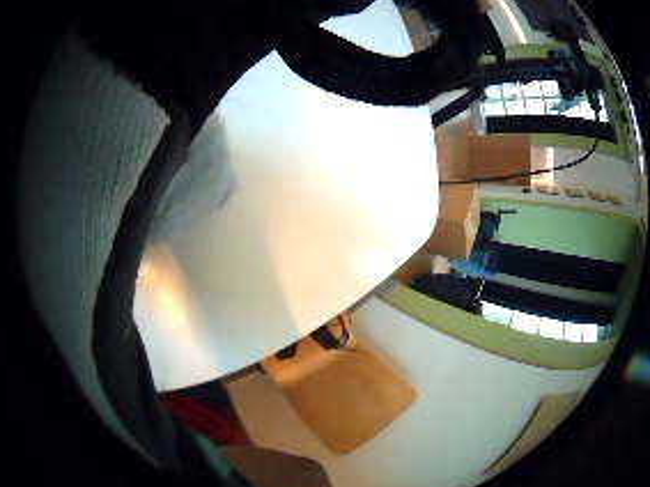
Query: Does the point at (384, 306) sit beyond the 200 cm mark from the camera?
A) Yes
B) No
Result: B)
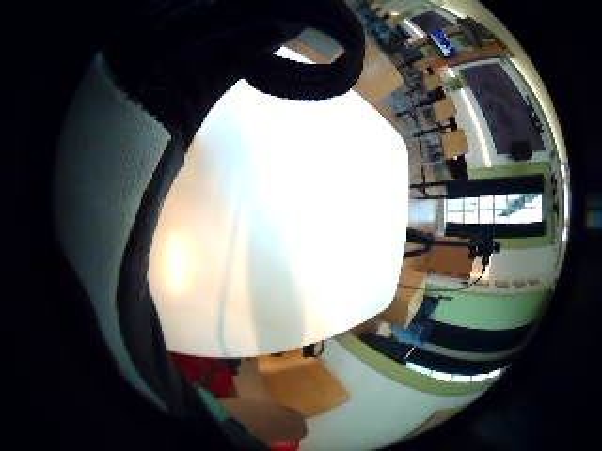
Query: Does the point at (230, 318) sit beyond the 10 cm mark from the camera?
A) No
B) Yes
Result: B)
